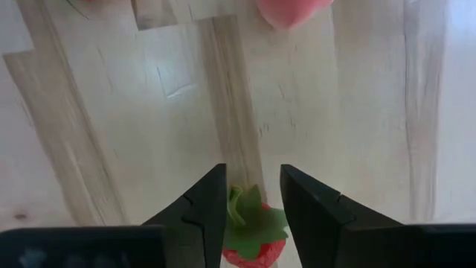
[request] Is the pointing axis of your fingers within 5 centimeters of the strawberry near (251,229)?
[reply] yes
